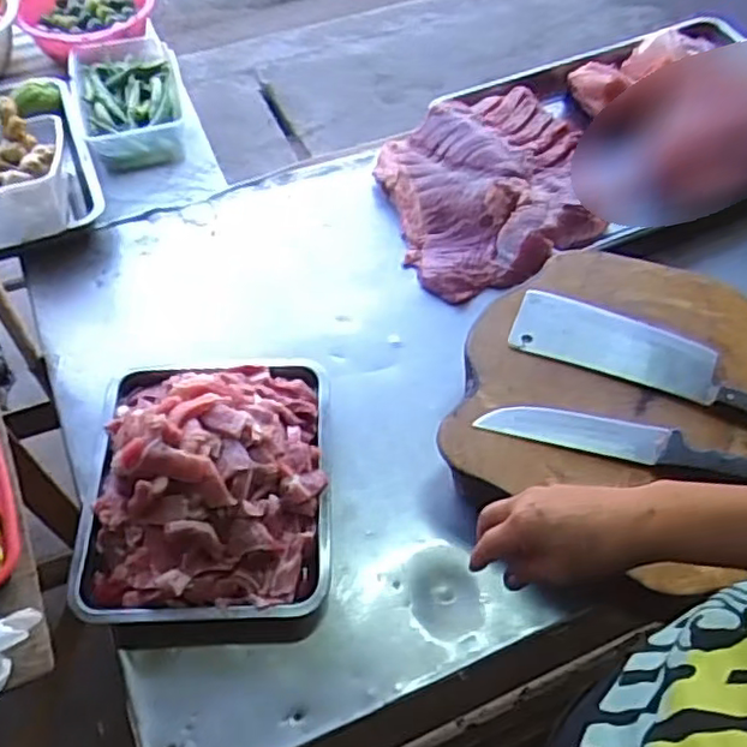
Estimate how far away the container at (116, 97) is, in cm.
118.3
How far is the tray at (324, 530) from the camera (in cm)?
78.5
